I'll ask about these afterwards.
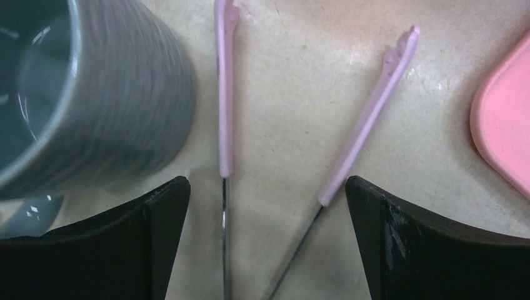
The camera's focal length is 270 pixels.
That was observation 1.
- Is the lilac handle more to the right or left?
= right
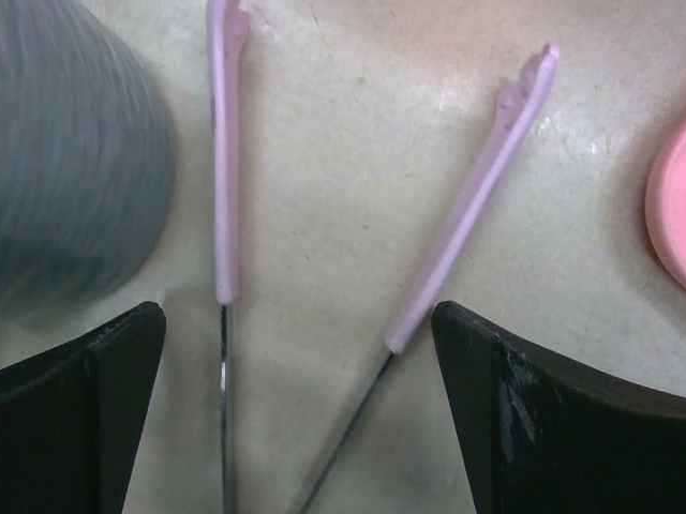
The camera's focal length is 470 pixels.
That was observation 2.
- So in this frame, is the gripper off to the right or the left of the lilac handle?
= left
